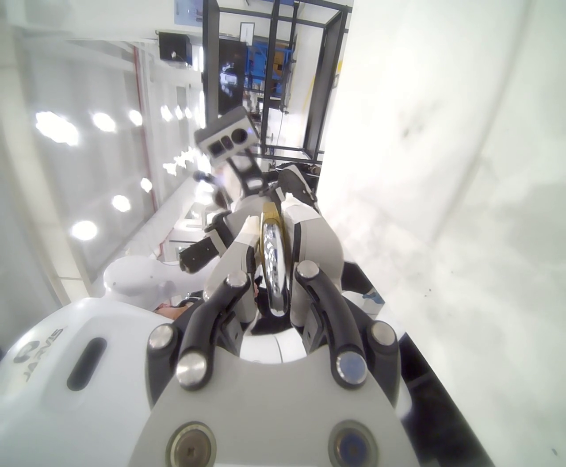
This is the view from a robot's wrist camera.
**Question:** Camera distance of pixel (211, 306)? [mm]
**Answer:** roughly 75 millimeters

**Question:** Pixel (237, 165) further away than pixel (330, 162)? True or false?
**Answer:** false

**Question:** i need the depth for pixel (450, 117)
[mm]
**Answer:** roughly 215 millimeters

**Question:** Tell me how far it is between pixel (211, 306) and pixel (464, 182). [mm]
**Answer:** roughly 252 millimeters

